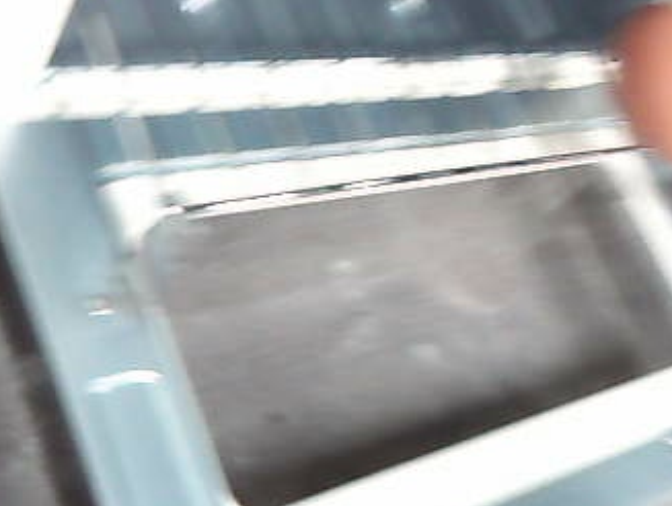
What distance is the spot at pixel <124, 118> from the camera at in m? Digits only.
0.278

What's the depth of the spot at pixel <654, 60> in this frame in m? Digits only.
0.372

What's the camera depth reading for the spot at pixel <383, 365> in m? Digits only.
0.337

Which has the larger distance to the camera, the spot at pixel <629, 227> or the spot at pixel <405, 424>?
spot at pixel <629, 227>

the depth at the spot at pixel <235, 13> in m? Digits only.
0.365

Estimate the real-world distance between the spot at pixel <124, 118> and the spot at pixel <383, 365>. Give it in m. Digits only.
0.128

